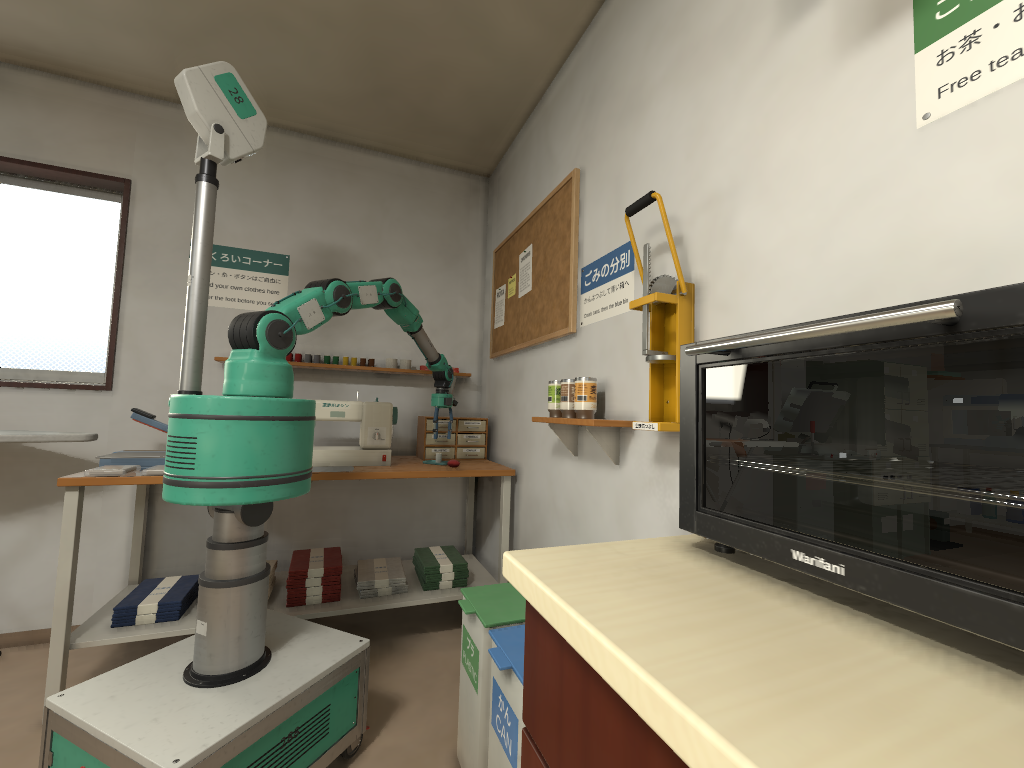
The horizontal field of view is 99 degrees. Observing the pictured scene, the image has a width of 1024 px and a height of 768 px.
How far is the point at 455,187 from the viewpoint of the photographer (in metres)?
2.557

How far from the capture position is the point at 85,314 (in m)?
2.003

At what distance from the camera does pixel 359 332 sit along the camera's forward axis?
2321mm

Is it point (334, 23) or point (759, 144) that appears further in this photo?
point (334, 23)

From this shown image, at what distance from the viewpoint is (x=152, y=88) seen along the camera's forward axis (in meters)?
1.976

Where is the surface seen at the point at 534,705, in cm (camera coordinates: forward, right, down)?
(46.0, 2.4, 33.8)

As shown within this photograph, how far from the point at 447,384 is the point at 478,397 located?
0.507m

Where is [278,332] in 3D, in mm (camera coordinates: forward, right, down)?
(1210, -646, -142)

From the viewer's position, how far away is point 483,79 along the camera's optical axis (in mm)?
1858

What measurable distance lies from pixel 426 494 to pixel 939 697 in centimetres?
230.5

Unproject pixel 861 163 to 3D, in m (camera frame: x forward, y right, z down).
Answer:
(0.709, 0.567, -0.358)

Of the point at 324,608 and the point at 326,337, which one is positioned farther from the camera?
the point at 326,337

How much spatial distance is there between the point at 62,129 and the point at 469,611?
2.631 meters

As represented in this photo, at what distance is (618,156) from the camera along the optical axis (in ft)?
4.469

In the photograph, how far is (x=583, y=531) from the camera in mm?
1432

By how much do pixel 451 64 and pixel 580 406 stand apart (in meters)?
1.522

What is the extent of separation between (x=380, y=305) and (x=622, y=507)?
3.708 ft

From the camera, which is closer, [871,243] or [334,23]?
[871,243]

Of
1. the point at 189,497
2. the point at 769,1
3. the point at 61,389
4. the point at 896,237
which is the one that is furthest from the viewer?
the point at 61,389

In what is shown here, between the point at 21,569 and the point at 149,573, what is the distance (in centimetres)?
43.4

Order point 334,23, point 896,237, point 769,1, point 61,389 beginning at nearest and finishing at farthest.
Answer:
point 896,237 → point 769,1 → point 334,23 → point 61,389

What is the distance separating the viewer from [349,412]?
1909 mm

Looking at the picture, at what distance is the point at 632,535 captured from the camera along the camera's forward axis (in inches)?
47.16
